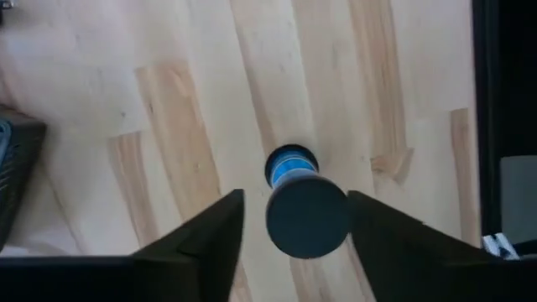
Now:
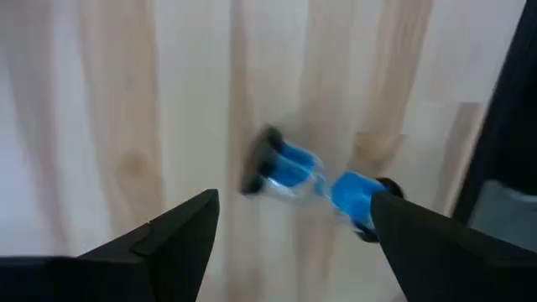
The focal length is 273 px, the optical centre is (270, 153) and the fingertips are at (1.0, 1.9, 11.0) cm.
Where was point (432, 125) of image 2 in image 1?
[432, 134]
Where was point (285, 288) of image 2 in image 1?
out of view
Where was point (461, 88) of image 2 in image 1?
[445, 99]
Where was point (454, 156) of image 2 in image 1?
[462, 152]
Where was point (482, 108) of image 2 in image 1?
[469, 110]
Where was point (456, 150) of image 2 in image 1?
[462, 147]
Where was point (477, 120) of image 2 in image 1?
[470, 120]
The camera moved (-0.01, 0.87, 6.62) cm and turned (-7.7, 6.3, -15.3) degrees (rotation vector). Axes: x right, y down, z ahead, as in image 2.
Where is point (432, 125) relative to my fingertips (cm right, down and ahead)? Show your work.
Match in image 1: (432, 134)
Lens distortion: small
With the camera's turn undone = (432, 134) rotated by (7.7, -6.3, 15.3) degrees = (399, 137)
Shift in x = 399 - 432 = -33 px
Pixels from centre = 399 - 270 = 129 px
Depth = (focal length × move right - pixels from centre × move ahead) / shift = (273 × (-0.01) - 129 × 6.62) / (-33) = (-2.73 - 853.98) / (-33) = -856.71 / (-33) = 26.0 cm
Right of the camera ≈ 15.6 cm
Down from the camera ≈ -2.7 cm
Offset = (right, down, depth) - fingertips = (15.6, -2.7, 26.0) - (1.0, 1.9, 11.0) = (14.6, -4.6, 15.0) cm
Between the fingers? no
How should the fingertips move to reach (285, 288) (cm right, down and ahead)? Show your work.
Match in image 1: out of view, so can't triangulate
Estimated depth ≈ 30.0 cm
Right of the camera ≈ 1.6 cm
Down from the camera ≈ 15.0 cm
Offset = (right, down, depth) - fingertips = (1.6, 15.0, 30.0) - (1.0, 1.9, 11.0) = (0.6, 13.1, 19.0) cm
Between the fingers? no
